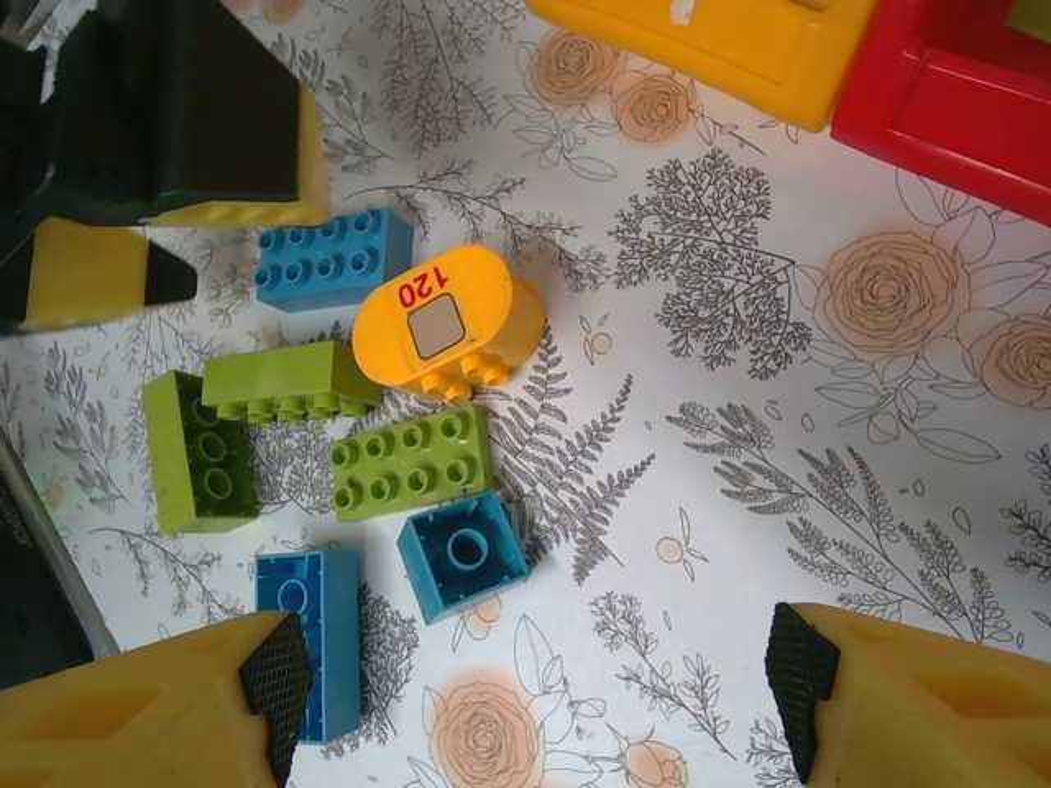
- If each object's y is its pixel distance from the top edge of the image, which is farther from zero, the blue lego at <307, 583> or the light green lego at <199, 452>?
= the blue lego
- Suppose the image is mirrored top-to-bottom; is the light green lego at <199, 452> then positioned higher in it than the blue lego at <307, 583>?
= no
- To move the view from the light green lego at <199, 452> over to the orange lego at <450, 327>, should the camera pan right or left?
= right
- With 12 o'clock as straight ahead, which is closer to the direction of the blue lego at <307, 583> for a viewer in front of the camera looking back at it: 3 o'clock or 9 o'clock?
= 3 o'clock
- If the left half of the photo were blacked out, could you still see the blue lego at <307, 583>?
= no
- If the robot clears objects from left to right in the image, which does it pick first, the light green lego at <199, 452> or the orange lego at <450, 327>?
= the light green lego
